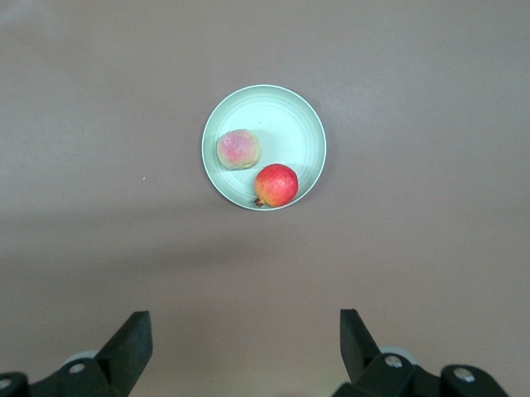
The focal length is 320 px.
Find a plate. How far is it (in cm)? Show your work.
Position in the image: (286, 124)
Opposite edges: (264, 84), (264, 210)
Span in pixels = 210 - 84 = 126 px
Real span: about 22.7 cm
Depth = focal length * real span / span in pixels = 320 * 22.7 / 126 = 57.7 cm
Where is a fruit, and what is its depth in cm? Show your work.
Position in the image: (277, 181)
Opposite edges: (254, 185), (297, 185)
Span in pixels = 297 - 254 = 43 px
Real span: about 7.4 cm
Depth = focal length * real span / span in pixels = 320 * 7.4 / 43 = 55.1 cm
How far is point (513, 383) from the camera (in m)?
0.66
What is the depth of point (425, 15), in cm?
55.7
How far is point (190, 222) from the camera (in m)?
0.62
